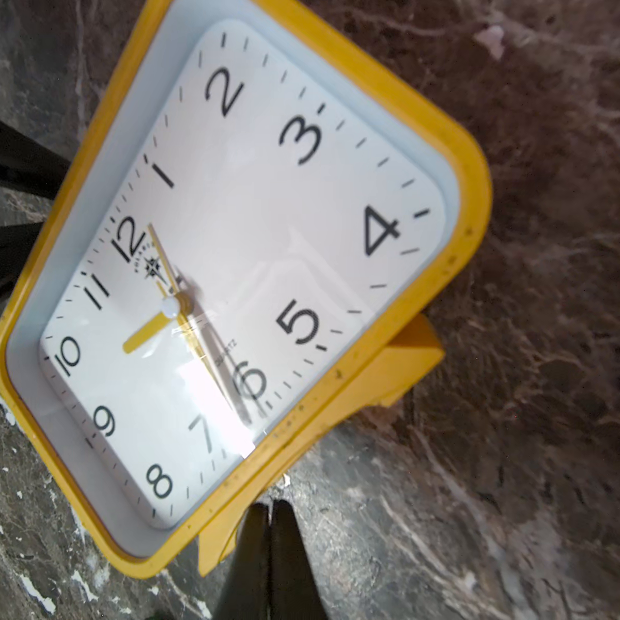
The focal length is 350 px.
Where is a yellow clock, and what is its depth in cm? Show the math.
Location: (272, 210)
Endpoints: (116, 566), (355, 47)
Span in pixels = √((355 - 116)² + (566 - 47)²) = 571 px
Actual span ≈ 14.2 cm
Depth = focal length × actual span / span in pixels = 350 × 14.2 / 571 = 8.7 cm
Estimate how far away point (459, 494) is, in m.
0.11
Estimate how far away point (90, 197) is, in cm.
10.4
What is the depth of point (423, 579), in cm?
11.3
